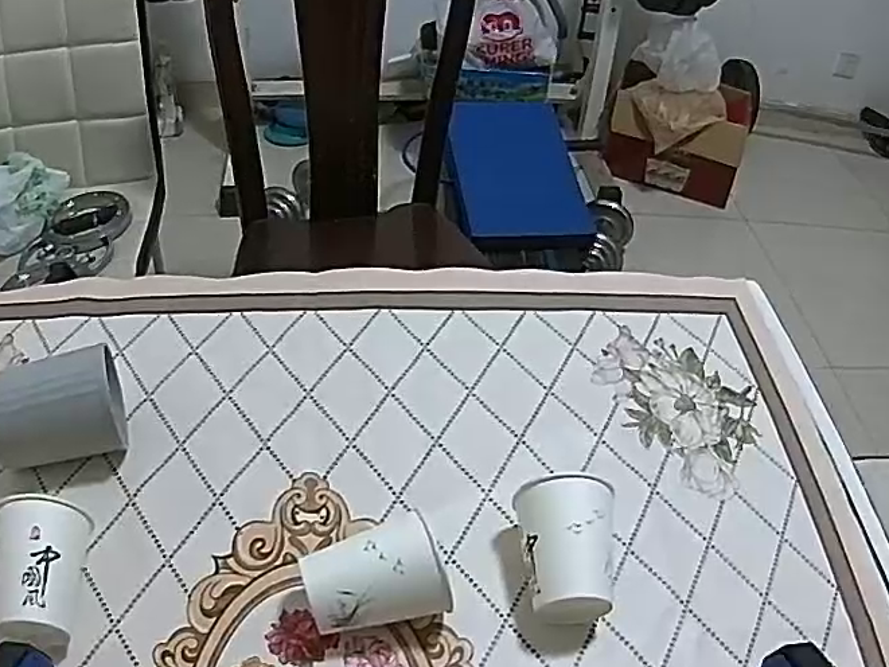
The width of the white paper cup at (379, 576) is 0.062m.
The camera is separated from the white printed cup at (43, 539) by 0.515m.
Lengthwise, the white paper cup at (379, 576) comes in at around 0.089m.
